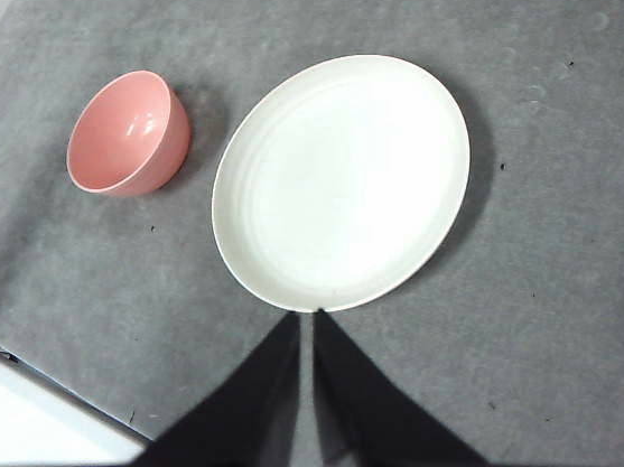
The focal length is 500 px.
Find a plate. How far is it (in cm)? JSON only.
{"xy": [342, 181], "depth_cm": 37.7}
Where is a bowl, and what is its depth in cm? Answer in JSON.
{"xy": [130, 137], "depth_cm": 50.1}
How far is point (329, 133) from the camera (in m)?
0.40
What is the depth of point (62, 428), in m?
0.42
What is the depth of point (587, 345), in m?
0.28
